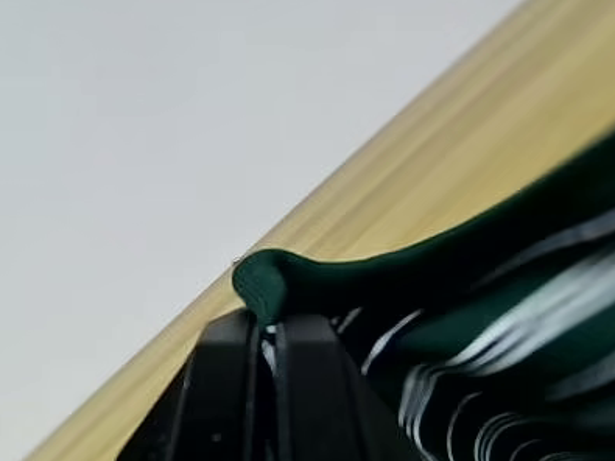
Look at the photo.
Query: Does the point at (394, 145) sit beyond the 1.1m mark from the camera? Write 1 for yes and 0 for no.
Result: 0
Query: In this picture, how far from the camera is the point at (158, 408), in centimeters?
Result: 6.4cm
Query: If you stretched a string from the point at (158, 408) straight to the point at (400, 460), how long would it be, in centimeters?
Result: 3.4cm
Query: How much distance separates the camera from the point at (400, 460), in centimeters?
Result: 5.9cm
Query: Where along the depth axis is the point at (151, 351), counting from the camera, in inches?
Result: 30.1in
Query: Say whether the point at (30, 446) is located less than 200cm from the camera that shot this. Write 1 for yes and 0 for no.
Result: 1
